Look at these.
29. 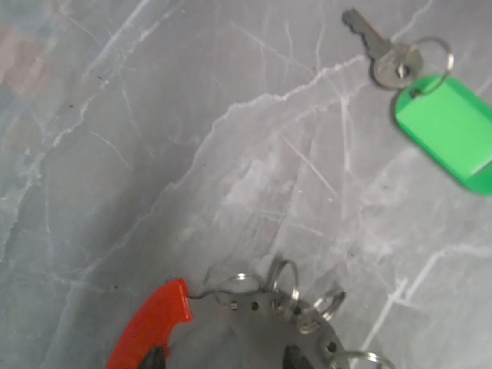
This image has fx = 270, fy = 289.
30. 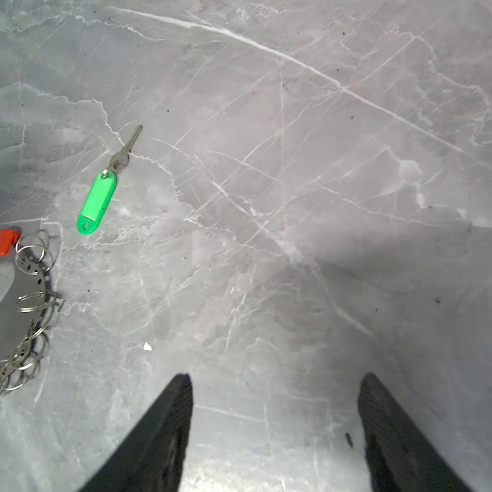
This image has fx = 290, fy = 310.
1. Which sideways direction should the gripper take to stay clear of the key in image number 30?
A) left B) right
B
